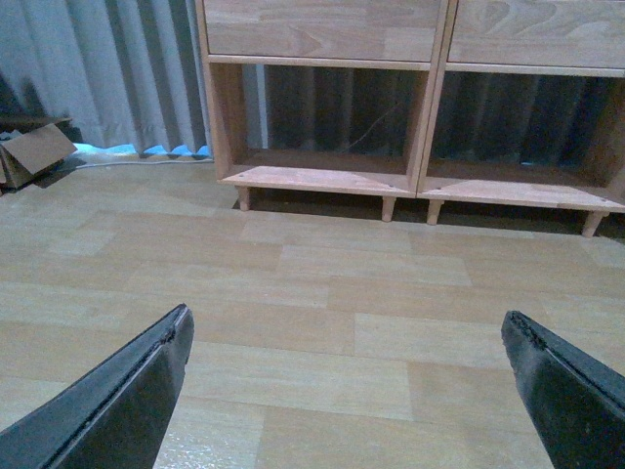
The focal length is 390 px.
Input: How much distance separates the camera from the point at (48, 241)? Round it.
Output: 110 centimeters.
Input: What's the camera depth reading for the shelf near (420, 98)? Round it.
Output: 105 centimeters.
